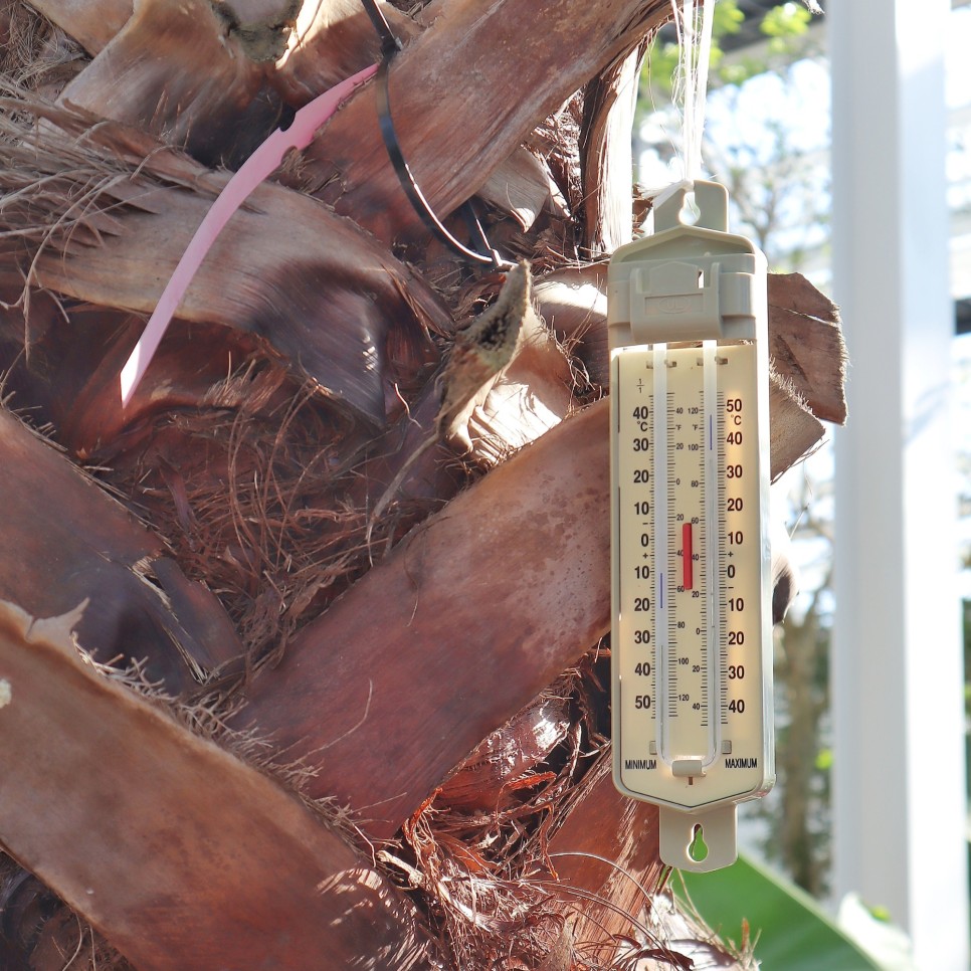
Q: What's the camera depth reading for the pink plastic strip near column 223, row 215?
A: About 0.532 m
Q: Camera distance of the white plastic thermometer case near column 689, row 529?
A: About 0.557 m
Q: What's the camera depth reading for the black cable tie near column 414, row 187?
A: About 0.556 m
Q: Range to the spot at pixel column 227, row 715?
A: About 0.515 m
